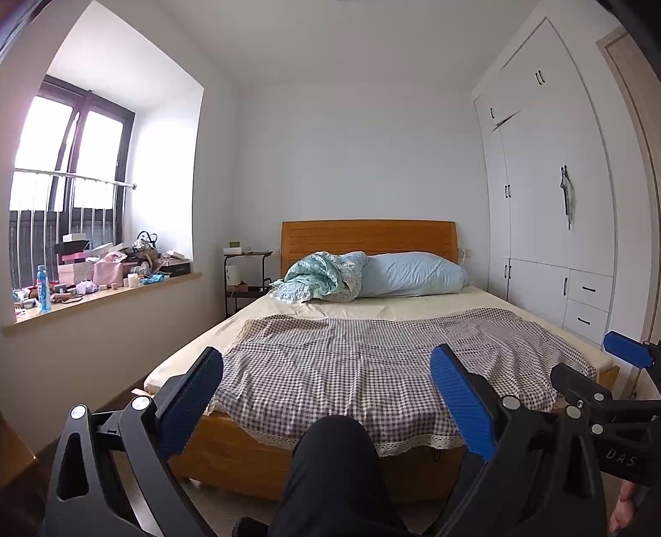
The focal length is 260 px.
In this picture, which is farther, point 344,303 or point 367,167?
point 367,167

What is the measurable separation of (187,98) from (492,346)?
9.621 feet

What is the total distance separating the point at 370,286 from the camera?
182.0 centimetres

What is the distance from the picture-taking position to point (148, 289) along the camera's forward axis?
1.381 m

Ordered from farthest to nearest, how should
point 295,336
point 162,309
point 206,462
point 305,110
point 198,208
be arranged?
point 305,110, point 198,208, point 162,309, point 295,336, point 206,462

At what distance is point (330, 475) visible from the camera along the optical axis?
0.962ft

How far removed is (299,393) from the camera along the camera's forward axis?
2.056ft

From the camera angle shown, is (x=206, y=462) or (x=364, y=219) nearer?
(x=206, y=462)

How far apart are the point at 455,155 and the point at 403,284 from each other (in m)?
1.690

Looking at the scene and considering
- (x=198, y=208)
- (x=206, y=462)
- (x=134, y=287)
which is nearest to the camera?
(x=206, y=462)

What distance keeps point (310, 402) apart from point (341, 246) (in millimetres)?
1939

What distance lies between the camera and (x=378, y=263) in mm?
1942

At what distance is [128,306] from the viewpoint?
1.186 metres

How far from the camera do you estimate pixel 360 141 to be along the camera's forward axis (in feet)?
8.101

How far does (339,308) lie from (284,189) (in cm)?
155.2

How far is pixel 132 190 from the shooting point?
6.322ft

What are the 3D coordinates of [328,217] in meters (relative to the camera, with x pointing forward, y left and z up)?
(2.575, 0.018, 0.510)

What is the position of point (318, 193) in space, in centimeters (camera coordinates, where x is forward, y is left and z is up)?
(256.0, 12.4, 75.5)

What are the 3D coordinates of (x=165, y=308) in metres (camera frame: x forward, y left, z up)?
(1.539, 1.151, -0.273)

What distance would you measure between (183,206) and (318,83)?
200.2 cm

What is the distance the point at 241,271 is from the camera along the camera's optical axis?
2.345 m

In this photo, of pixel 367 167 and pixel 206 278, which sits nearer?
pixel 206 278

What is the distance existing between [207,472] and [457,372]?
2.842 feet
